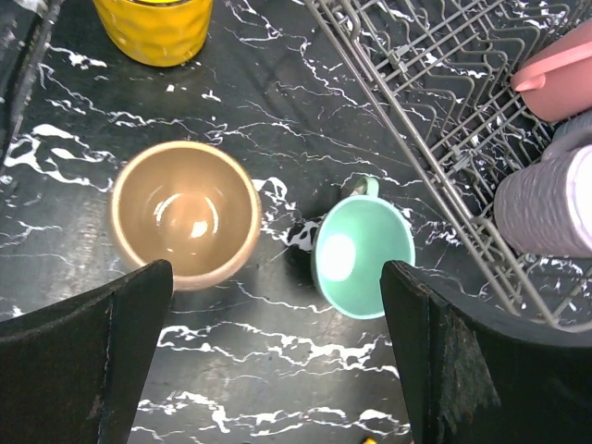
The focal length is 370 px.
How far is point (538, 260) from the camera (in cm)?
39.9
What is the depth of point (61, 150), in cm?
28.0
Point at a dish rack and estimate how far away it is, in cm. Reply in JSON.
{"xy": [432, 64], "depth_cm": 38.2}
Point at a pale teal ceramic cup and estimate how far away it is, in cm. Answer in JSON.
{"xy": [364, 233], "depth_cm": 31.9}
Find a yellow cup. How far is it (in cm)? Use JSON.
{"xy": [159, 32], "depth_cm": 25.4}
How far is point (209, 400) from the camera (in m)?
0.293
